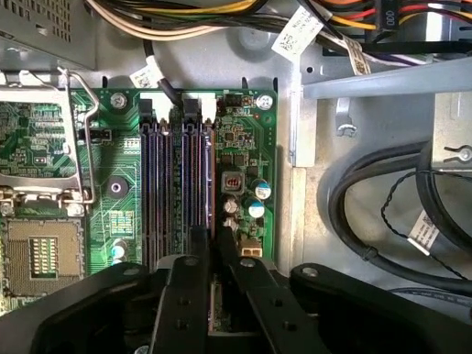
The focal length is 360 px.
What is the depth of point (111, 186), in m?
0.182
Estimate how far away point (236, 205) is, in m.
0.173
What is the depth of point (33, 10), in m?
0.111
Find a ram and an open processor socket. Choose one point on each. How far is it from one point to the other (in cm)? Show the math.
Ram: at (209, 189), depth ≈ 16.0 cm
Open processor socket: at (39, 253), depth ≈ 18.5 cm
Difference across the image ≈ 9.3 cm
Depth difference = 18.5 - 16.0 = 2.5 cm
Straight-line distance = sqrt(difference across the image^2 + depth difference^2) = sqrt(9.3^2 + 2.5^2) = 9.6 cm
